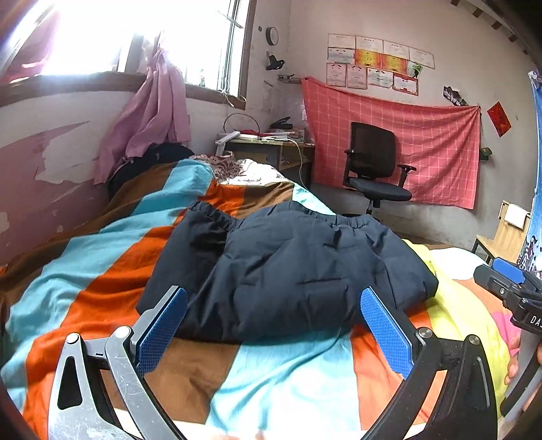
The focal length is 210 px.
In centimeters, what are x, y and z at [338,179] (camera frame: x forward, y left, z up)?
(188.4, -62.6, 46.2)

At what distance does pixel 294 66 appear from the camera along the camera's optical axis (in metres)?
1.65

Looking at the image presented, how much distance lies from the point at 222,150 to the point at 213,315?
90.6 cm

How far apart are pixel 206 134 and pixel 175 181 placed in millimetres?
552

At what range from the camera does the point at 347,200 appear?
195.8 cm

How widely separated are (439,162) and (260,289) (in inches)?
84.21

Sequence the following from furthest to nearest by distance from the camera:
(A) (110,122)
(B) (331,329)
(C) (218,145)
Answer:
1. (C) (218,145)
2. (A) (110,122)
3. (B) (331,329)

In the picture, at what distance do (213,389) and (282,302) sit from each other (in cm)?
15.7

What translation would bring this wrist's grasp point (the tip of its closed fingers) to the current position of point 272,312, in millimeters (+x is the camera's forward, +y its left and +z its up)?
(136, 0, -80)

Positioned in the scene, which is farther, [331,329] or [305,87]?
[305,87]

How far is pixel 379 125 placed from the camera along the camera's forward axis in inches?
61.44

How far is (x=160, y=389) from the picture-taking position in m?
0.17

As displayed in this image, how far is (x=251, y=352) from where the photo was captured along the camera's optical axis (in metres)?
0.26

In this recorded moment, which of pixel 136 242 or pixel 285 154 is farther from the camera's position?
pixel 285 154

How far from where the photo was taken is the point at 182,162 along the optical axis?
0.63m

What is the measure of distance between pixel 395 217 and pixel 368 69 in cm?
151.4

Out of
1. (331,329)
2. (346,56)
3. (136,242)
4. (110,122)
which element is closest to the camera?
(331,329)

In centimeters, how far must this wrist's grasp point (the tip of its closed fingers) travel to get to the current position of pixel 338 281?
19.4

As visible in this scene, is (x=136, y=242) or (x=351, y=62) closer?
(x=136, y=242)

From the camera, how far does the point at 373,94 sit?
4.965 ft

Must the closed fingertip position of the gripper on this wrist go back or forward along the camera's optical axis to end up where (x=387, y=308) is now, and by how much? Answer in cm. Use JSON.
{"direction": "back", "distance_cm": 4.9}

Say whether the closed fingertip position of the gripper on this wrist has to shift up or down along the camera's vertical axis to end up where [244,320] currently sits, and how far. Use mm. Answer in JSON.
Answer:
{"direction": "down", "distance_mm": 91}

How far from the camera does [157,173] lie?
0.58 m

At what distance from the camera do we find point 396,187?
1.48m

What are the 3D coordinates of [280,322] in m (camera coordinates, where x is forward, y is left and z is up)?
(0.268, -0.011, -0.130)

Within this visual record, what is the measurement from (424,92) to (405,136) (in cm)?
58.2

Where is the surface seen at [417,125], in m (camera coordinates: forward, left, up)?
(1.426, -1.354, 0.965)
